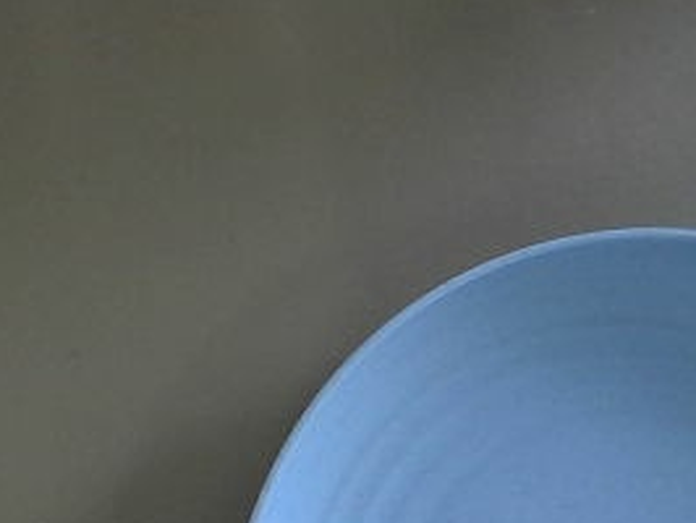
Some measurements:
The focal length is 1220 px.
Compute the norm of the vector from the surface at (477, 218) to the surface at (90, 490). [inches] No need to be exact.
Answer:
5
What's the depth of the surface at (90, 490) in this frame in inches? No need to be exact.
Answer:
12
What depth would a depth sensor at the camera report for the surface at (453, 19) in inches? No need to be exact.
Answer:
14
How far apart, point to point, are the surface at (278, 105) and the surface at (404, 309) in inches? No need to be exact.
Answer:
3
Checking: how far is the surface at (278, 105) from my camera right now in inches? No need to be exact.
Answer:
14
What distance separates the surface at (404, 309) from the camera in inches? No need to be exact.
Answer:
14
